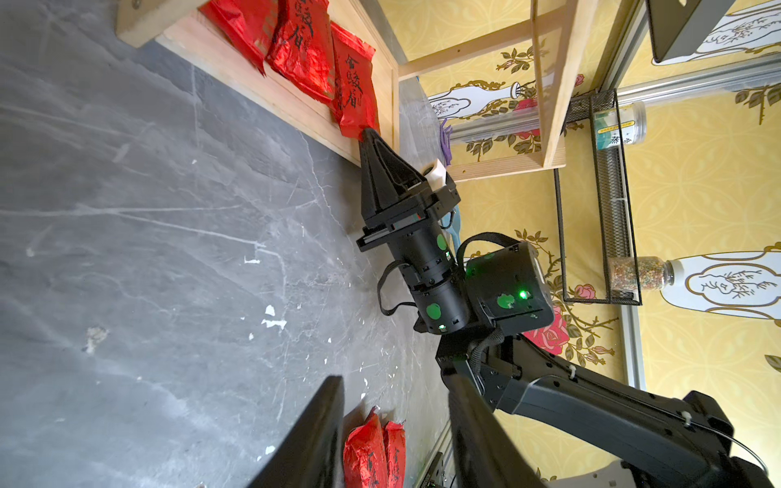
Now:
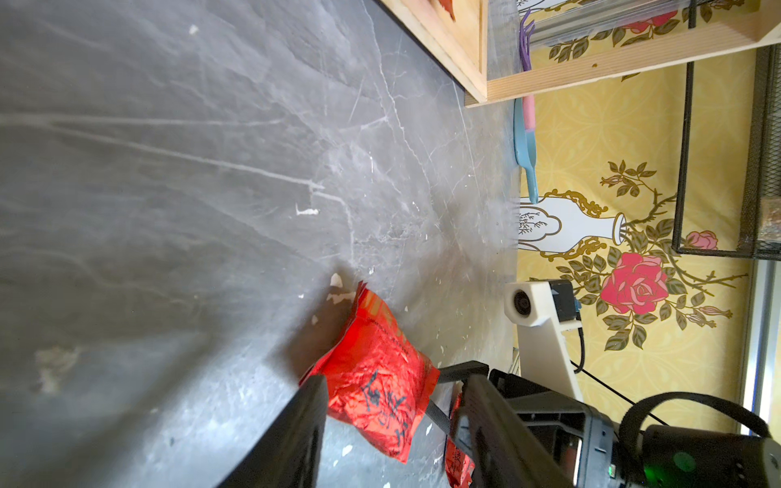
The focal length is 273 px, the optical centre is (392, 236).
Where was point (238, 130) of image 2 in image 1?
[212, 212]
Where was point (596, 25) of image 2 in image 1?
[496, 131]
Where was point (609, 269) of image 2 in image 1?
hidden
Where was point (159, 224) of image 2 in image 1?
[160, 264]
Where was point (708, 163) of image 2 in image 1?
[580, 232]
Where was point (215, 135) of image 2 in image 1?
[198, 215]
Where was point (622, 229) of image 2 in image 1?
hidden
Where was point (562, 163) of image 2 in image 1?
[481, 230]
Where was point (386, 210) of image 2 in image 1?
[313, 263]
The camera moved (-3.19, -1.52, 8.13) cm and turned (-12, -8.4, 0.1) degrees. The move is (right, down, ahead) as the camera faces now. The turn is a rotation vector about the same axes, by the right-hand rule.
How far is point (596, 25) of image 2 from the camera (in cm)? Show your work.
Match in image 1: (496, 131)
Lens distortion: small, but non-square pixels can throw off triangulation
Depth by eye ≈ 60.3 cm
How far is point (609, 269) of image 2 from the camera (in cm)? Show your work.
Match in image 1: hidden, so can't triangulate
Depth by eye ≈ 61.7 cm
